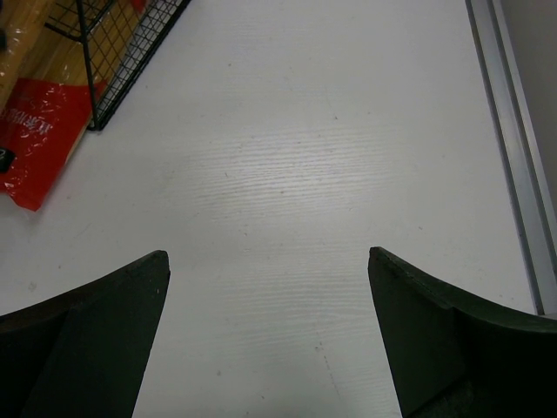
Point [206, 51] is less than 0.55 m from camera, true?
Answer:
Yes.
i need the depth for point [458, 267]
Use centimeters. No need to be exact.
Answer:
34 cm.
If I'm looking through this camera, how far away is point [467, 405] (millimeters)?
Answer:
72 mm.
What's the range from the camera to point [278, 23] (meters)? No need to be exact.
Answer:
0.37 m.
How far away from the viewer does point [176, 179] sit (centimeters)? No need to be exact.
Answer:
33 cm.
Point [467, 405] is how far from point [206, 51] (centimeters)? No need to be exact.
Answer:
37 cm.
